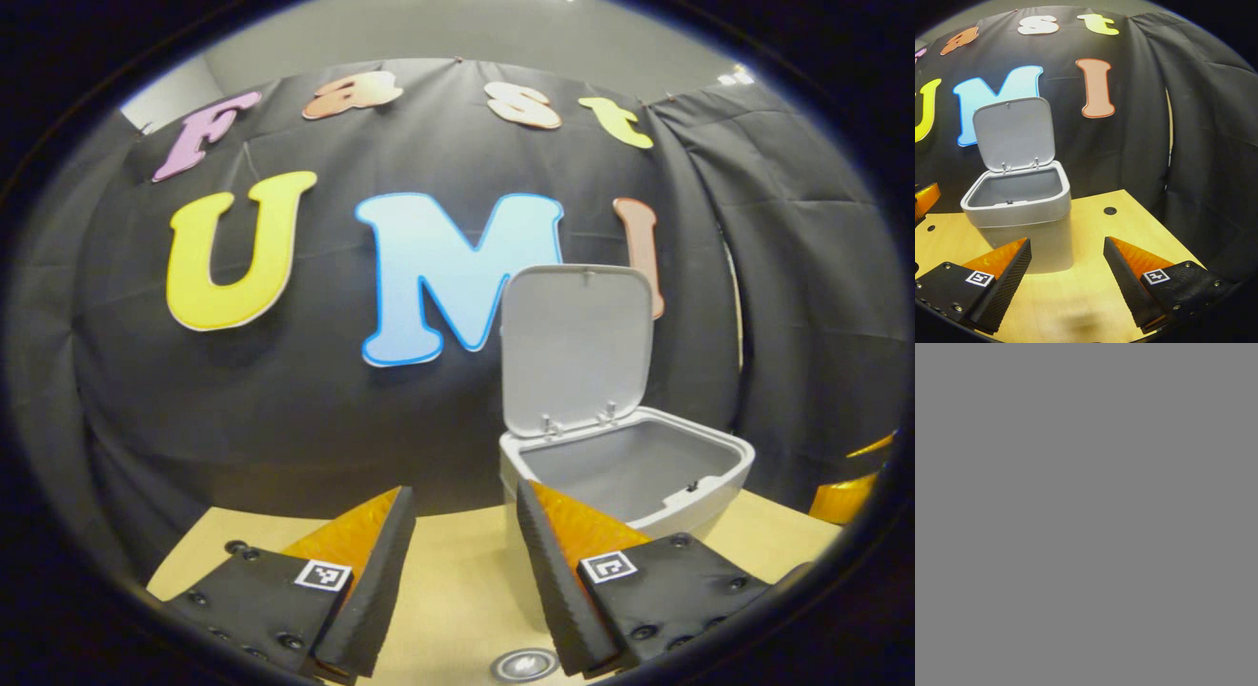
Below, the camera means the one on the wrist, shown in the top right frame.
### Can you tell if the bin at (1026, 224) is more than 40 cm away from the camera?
No.

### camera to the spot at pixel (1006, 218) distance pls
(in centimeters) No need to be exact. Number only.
21

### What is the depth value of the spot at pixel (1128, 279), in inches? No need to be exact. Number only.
3

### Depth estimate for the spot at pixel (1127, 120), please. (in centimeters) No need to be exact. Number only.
62

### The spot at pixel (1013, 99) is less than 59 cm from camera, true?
Yes.

